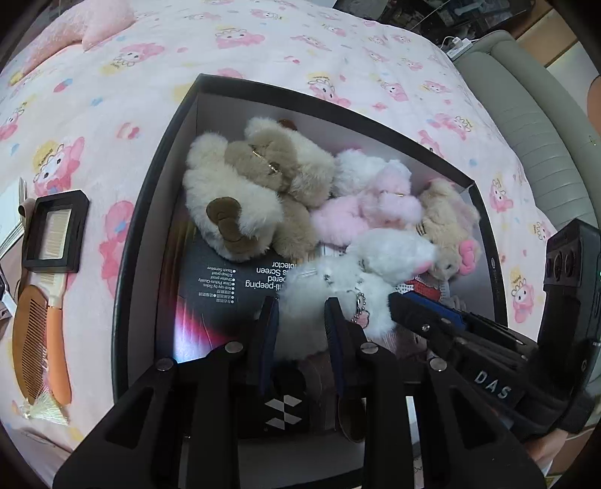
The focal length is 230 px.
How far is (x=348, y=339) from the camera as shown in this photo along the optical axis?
0.09m

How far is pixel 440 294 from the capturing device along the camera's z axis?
0.22m

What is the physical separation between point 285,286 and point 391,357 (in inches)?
3.25

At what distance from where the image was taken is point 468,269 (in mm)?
169

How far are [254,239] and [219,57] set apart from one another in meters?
0.30

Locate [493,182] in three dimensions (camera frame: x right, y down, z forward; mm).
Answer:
(399, -128, 335)

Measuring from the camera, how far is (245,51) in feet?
0.83

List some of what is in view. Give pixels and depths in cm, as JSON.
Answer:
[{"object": "black box", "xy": [150, 211], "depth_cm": 8.9}, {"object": "pink bed", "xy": [263, 48], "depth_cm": 27.1}, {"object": "white plush keychain", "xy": [331, 285], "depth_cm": 13.3}]

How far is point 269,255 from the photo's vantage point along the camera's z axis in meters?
0.16

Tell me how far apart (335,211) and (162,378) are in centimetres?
15.6

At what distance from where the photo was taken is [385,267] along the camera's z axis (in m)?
0.14

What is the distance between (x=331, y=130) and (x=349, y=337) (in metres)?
0.15

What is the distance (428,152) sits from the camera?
0.18 metres

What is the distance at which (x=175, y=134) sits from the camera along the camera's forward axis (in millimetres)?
101

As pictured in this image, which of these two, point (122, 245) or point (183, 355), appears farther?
point (122, 245)

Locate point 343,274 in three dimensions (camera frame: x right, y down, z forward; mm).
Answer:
(27, 18, 138)

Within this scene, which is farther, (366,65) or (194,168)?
(366,65)

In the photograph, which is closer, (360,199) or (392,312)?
(392,312)
